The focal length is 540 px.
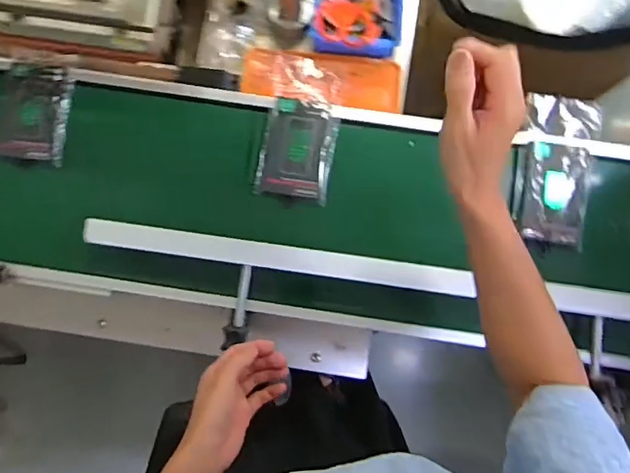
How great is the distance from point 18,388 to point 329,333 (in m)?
1.04

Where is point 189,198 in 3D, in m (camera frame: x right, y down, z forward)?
(-0.199, -0.060, 0.834)

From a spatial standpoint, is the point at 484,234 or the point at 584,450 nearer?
the point at 584,450

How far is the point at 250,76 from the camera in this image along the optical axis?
81.6 centimetres

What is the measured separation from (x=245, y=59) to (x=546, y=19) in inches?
23.67

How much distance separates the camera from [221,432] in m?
0.50

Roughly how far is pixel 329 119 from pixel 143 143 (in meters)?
0.29

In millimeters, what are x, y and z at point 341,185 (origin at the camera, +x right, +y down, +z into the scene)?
(41, -78, 836)

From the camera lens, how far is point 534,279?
1.592 feet

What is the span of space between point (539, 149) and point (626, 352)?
1.068 ft

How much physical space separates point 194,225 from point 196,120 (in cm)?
16.3

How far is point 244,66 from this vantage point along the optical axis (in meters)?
0.80

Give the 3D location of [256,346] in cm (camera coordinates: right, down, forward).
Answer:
(-6.1, 11.4, 55.3)

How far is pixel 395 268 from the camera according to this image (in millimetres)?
700

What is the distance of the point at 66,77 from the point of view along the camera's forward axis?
28.23 inches

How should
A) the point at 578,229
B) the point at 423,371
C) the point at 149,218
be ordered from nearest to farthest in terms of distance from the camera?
the point at 578,229, the point at 149,218, the point at 423,371

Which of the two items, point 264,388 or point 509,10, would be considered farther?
point 509,10

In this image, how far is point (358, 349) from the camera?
0.80 m

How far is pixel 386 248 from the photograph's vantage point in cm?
83.7

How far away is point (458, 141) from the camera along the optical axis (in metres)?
0.44

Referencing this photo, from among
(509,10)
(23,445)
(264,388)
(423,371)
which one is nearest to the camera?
(264,388)

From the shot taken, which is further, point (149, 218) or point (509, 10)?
point (509, 10)

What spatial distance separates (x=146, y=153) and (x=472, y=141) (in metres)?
0.54
